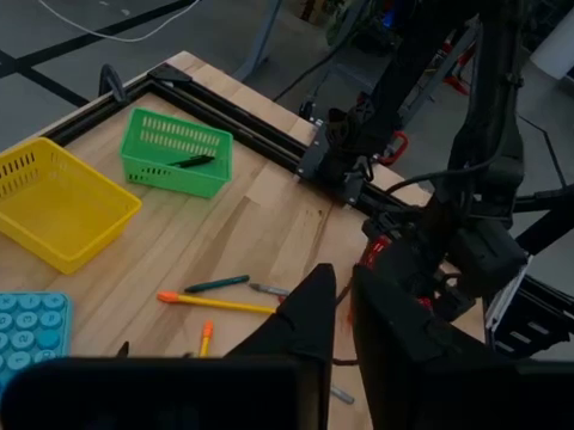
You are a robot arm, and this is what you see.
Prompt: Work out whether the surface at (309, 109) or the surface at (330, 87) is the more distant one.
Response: the surface at (330, 87)

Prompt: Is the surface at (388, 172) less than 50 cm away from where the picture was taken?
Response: no

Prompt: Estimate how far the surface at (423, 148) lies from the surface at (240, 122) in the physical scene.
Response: 254.4 cm

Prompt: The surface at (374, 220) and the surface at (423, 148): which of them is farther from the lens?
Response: the surface at (423, 148)

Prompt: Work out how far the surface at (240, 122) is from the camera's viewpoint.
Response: 74.8 cm

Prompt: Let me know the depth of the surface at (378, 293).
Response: 8.4 cm

